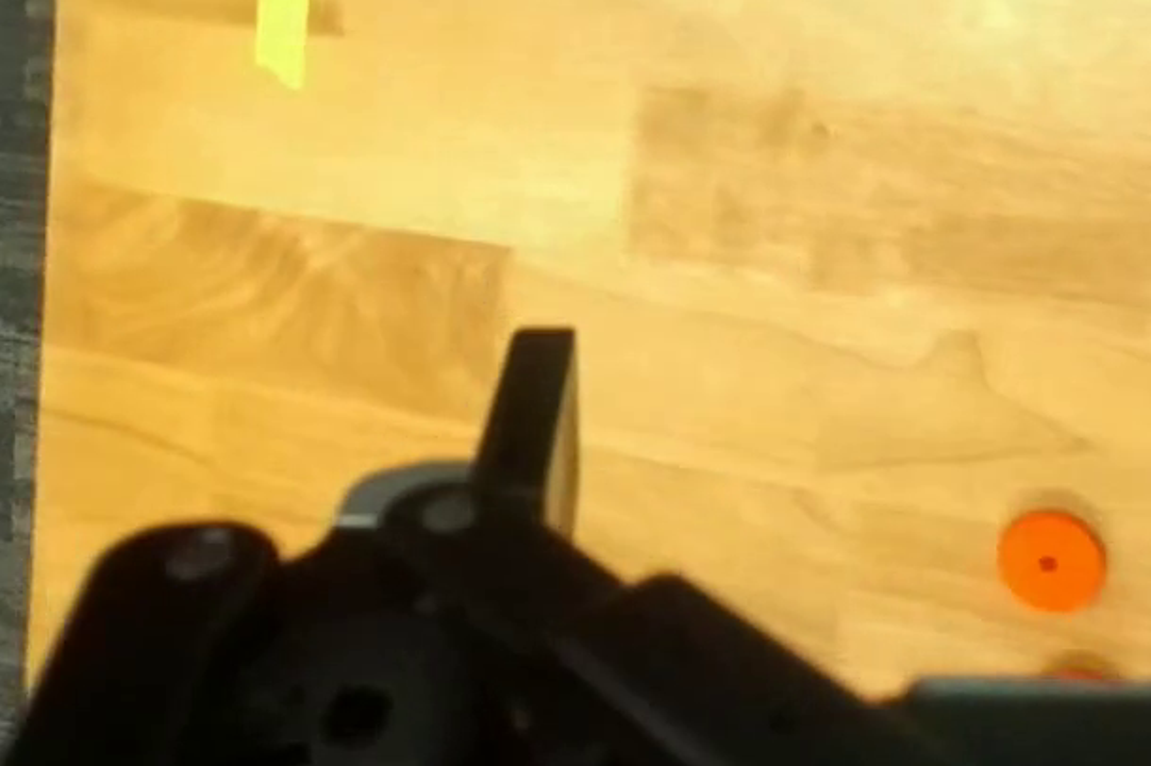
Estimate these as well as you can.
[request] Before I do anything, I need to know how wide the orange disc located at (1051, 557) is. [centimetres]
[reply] 3.7
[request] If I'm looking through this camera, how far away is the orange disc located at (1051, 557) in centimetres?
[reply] 50.3
